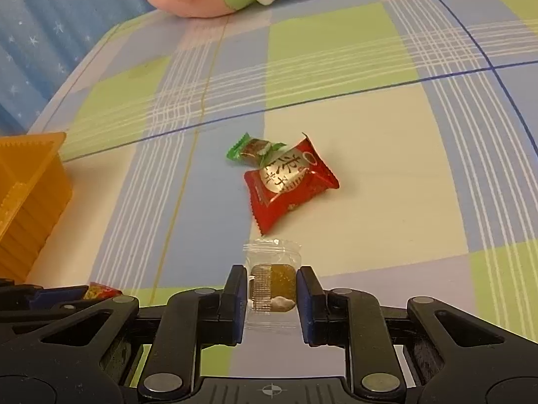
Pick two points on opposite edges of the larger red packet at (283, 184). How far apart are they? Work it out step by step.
True span ≈ 6.1 cm
Opposite edges: (251, 206), (322, 160)
Span in the image = √((322 − 251)² + (206 − 160)²) = 85 px
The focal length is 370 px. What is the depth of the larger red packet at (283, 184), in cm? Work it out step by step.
Depth = focal length × true span ÷ span in the image = 370 × 6.1 ÷ 85 = 26.6 cm
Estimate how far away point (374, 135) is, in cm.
28.5
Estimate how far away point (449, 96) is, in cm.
28.4
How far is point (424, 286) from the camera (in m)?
0.199
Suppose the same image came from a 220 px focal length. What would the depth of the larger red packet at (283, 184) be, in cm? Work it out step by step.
Depth = focal length × true span ÷ span in the image = 220 × 6.1 ÷ 85 = 15.8 cm
